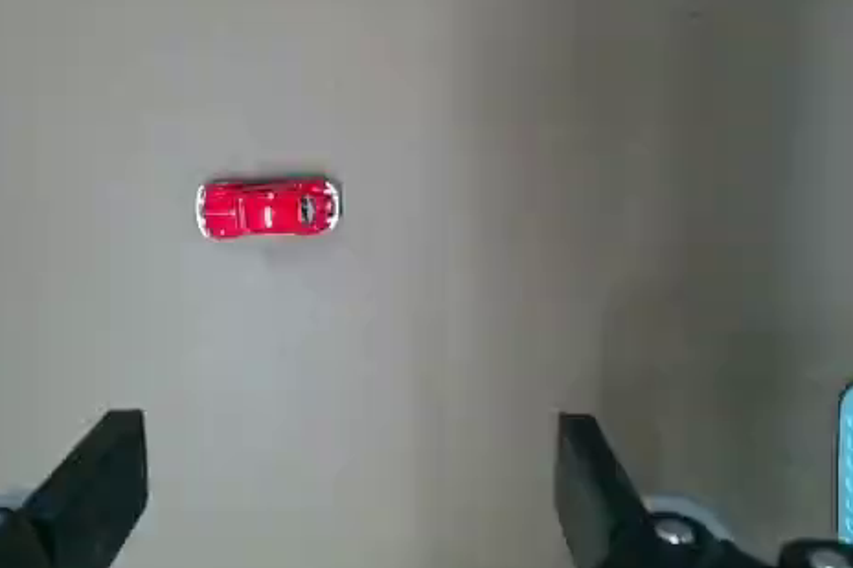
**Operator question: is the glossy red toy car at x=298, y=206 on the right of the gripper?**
nope

